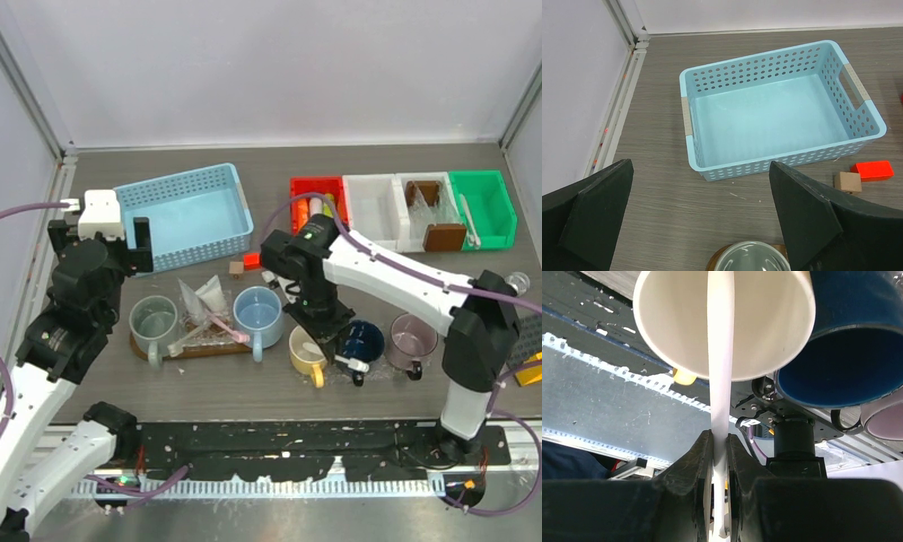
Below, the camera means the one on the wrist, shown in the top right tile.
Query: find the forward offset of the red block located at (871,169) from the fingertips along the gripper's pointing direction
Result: Roughly 12.3 cm.
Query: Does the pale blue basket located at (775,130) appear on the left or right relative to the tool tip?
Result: I'm going with right.
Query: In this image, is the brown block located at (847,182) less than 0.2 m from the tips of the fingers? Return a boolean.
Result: False
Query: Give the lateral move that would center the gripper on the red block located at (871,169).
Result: 26.9 cm right, approximately.
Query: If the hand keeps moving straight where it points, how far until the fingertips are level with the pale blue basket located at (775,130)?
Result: 22.6 cm more.
